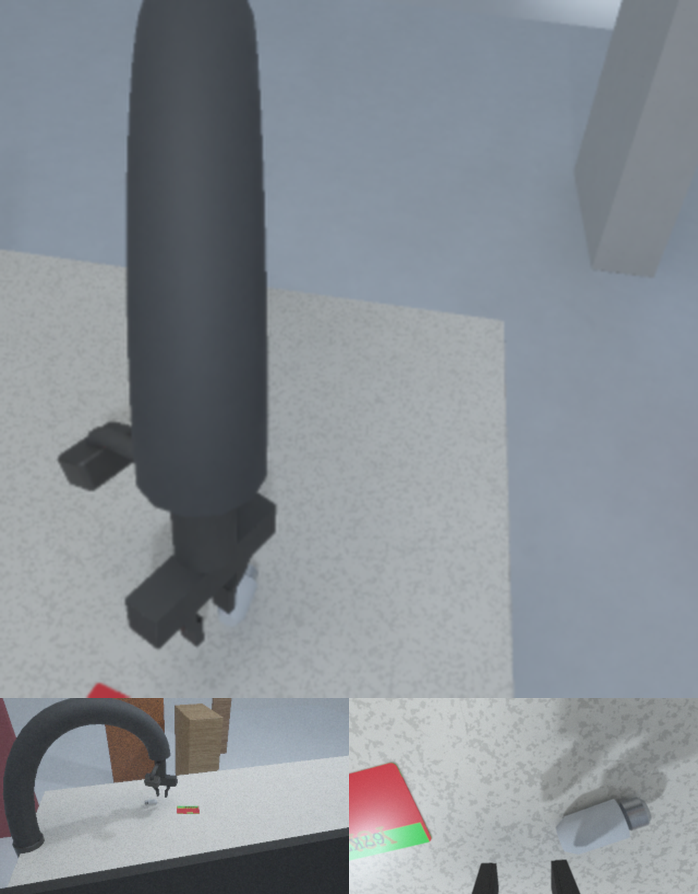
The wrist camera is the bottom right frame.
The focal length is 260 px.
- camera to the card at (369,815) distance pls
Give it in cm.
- 15.7 centimeters
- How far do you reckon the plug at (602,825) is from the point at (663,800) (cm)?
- 4.6 centimeters
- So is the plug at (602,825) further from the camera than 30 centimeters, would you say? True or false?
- false
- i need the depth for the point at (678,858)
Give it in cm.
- 17.4 centimeters
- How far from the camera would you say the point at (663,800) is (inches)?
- 6.1 inches
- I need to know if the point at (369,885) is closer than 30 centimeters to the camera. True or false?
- true
